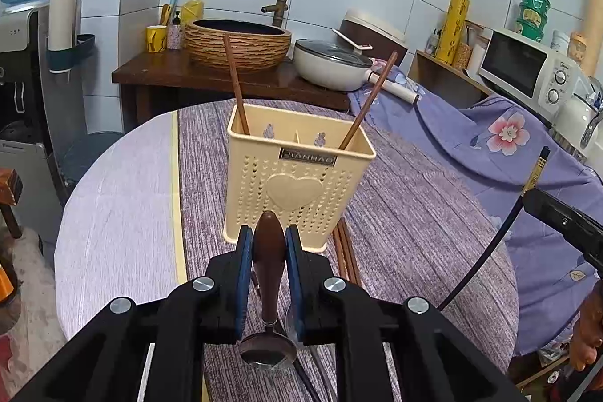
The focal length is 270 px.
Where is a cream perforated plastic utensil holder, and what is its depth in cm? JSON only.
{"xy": [289, 169], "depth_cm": 25.6}
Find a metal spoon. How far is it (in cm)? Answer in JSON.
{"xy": [269, 351], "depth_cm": 10.5}
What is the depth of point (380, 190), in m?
0.466
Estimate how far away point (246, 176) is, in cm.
26.2
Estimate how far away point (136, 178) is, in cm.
38.2
